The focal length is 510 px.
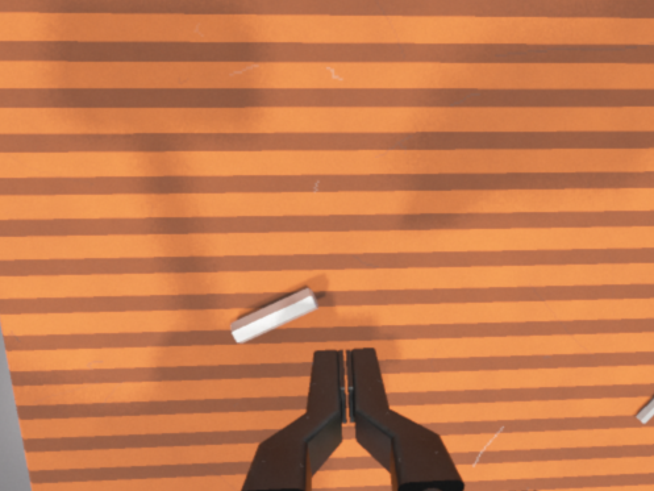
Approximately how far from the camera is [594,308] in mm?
209

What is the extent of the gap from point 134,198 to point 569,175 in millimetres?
164

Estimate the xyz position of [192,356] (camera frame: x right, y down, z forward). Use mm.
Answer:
(-54, 45, 207)

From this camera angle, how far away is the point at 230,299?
202 mm

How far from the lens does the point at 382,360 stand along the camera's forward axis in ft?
0.69

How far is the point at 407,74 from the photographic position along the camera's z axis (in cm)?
18.6

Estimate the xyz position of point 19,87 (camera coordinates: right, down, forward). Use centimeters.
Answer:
(-10.6, -5.4, 18.2)

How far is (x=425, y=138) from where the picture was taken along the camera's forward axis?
191 millimetres

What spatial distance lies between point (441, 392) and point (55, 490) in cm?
16.9

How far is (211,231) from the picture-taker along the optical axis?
0.643 feet

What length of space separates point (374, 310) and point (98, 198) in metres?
0.11

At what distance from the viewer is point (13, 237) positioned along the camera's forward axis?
194mm

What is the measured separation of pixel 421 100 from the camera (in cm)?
18.8

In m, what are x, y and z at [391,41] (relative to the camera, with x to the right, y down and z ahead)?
(0.023, -0.072, 0.183)

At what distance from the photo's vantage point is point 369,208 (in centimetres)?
19.6
